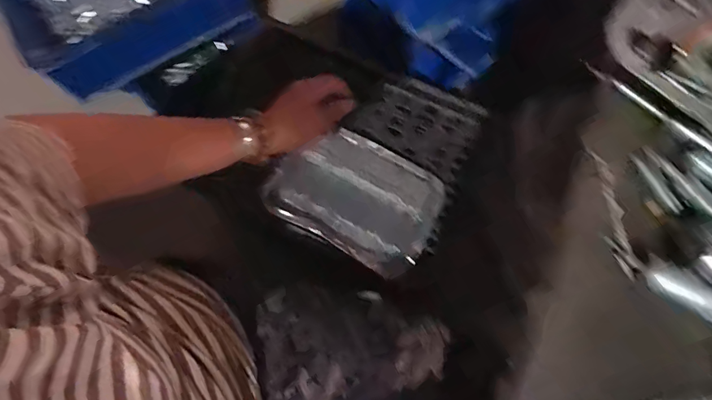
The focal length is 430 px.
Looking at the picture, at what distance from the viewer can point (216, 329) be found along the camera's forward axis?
43.8 centimetres

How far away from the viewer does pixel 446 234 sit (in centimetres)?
75.8

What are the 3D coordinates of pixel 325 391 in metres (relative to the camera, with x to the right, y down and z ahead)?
(-0.033, 0.206, 0.458)

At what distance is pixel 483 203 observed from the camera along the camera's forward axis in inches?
29.26

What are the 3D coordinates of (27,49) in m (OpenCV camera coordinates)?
(-0.666, -0.306, 0.865)

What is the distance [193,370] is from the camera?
0.376 m

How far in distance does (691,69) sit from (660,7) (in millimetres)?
62

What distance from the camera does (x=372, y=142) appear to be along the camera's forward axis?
28.14 inches

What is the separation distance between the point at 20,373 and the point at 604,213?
390 millimetres

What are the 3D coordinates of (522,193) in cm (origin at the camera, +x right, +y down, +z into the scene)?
(28.0, -1.1, 71.5)

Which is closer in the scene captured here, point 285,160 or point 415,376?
point 415,376

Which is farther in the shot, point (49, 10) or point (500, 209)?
point (49, 10)

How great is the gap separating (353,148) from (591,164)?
0.408 meters

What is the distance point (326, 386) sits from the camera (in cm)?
45.9

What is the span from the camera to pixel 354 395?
463 millimetres

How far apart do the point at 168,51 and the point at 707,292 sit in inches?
36.69

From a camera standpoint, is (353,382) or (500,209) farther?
(500,209)

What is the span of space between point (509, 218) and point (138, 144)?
56.9 centimetres

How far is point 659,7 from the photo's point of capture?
1.145 feet

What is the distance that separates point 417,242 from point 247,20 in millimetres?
602

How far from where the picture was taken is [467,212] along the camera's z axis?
0.754m

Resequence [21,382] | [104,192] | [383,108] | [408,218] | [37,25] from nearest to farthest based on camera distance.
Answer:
[21,382] < [104,192] < [408,218] < [383,108] < [37,25]

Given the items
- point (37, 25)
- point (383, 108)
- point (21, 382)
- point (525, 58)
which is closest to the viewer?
point (21, 382)
